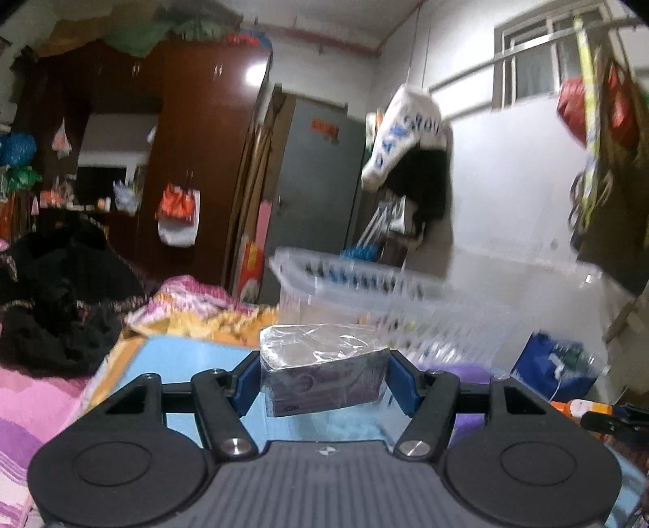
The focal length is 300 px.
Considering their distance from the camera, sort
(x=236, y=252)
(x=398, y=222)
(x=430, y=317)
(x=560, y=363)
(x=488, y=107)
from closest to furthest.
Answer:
(x=430, y=317), (x=560, y=363), (x=488, y=107), (x=398, y=222), (x=236, y=252)

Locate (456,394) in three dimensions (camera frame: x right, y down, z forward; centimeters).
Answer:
(4.4, 3.5, 9.1)

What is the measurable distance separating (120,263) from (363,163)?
2316 mm

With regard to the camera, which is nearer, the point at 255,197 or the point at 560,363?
the point at 560,363

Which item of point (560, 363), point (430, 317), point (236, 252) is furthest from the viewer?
point (236, 252)

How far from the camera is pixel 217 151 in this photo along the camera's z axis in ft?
6.870

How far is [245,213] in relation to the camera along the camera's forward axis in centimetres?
253.6

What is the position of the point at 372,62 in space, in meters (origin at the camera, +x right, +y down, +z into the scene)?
(0.528, -2.498, 2.609)

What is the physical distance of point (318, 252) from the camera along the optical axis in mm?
2818

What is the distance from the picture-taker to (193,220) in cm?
213.5

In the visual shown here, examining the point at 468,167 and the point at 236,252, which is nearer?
the point at 468,167

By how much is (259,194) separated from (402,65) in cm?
173.9

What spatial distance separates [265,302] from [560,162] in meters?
2.482

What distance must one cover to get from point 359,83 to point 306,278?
328.8 centimetres

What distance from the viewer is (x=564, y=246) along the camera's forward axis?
0.740 metres

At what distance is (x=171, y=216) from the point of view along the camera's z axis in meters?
2.065

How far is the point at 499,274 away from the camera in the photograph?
102.5 cm

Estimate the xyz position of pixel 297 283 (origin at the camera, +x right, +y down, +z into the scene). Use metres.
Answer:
(-0.021, -0.005, 0.233)

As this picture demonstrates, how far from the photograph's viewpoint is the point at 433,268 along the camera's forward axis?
4.773 feet

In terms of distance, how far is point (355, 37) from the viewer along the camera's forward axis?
234.5cm

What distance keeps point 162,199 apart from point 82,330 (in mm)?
1668

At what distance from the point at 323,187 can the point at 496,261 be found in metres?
1.943

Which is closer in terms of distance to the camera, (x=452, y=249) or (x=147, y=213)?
(x=452, y=249)
